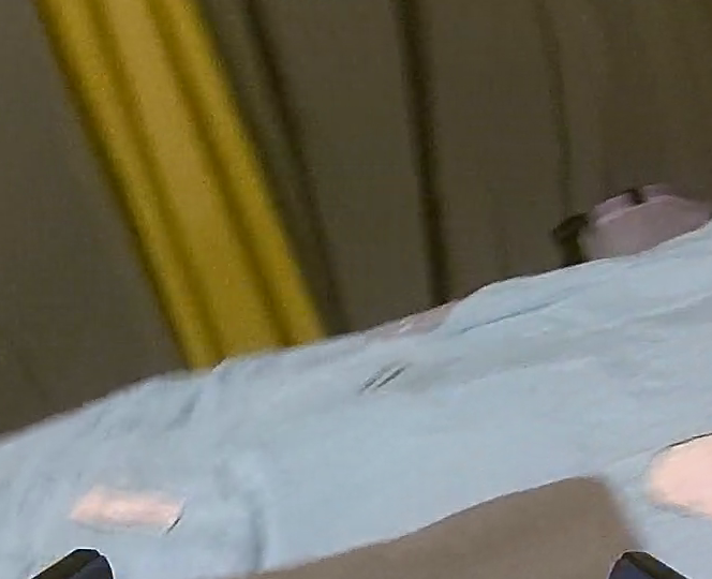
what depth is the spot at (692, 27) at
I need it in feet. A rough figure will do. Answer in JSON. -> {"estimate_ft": 4}
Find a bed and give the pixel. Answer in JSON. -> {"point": [564, 418]}
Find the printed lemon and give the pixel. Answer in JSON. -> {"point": null}
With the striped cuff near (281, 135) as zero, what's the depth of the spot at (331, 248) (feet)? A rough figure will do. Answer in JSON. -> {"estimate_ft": null}
